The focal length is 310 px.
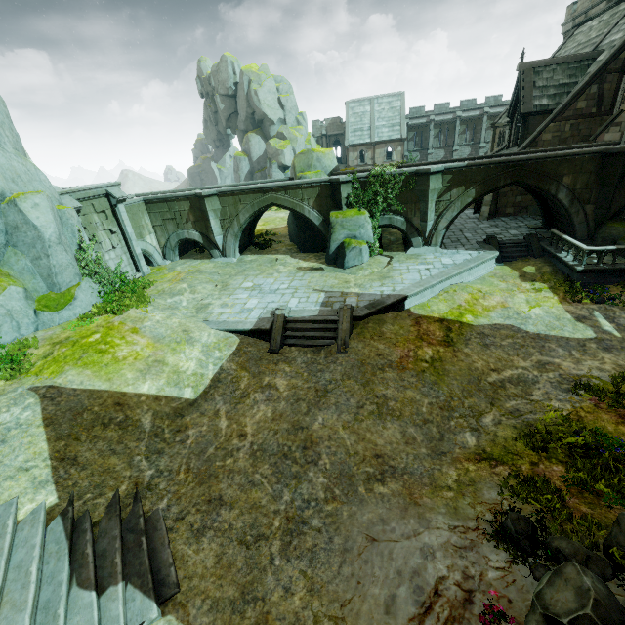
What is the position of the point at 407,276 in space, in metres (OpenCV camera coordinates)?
(5.17, -1.94, 16.98)

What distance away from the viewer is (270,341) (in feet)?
46.0

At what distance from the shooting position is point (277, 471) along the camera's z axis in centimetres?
878

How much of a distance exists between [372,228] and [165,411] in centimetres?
1543

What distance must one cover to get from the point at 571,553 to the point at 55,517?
10.7 m

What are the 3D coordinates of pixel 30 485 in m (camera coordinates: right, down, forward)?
(-7.12, 4.38, 7.89)

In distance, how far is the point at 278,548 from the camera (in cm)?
718

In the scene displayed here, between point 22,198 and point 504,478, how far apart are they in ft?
63.2

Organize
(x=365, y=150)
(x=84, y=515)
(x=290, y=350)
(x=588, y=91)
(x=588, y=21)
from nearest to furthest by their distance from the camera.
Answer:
(x=84, y=515) < (x=290, y=350) < (x=588, y=91) < (x=588, y=21) < (x=365, y=150)

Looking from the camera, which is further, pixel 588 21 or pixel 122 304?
pixel 588 21

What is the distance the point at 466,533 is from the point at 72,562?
27.4 ft

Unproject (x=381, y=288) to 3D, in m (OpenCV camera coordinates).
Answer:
(3.54, -1.23, 16.06)

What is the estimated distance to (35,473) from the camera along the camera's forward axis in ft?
26.8

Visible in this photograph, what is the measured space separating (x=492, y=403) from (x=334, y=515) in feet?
21.3

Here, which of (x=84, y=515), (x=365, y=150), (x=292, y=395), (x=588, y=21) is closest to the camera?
(x=84, y=515)

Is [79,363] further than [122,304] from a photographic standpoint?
No

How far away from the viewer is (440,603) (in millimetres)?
5492

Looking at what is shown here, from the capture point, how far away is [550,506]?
6.55 m

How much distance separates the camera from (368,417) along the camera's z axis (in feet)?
33.4

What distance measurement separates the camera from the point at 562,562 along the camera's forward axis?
5.39m

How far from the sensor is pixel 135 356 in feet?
39.9

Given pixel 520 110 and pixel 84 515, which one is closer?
pixel 84 515

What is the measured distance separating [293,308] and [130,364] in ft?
23.7
